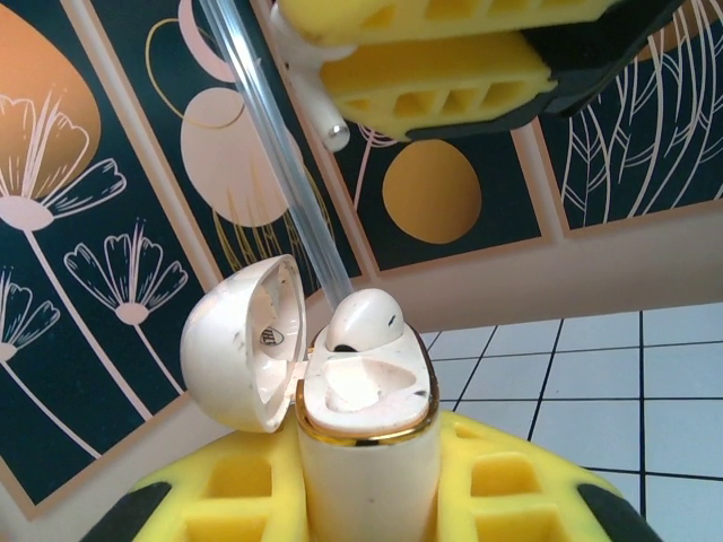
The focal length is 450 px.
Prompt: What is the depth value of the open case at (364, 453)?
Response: about 2.3 in

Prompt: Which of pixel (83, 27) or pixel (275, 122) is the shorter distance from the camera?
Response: pixel (83, 27)

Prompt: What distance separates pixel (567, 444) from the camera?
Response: about 16.9 in

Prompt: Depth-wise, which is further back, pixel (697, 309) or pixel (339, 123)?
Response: pixel (697, 309)

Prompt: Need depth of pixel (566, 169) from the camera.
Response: about 25.2 in

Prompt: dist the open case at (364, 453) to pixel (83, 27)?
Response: about 30.0 in

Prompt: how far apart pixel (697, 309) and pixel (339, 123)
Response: about 24.8 in

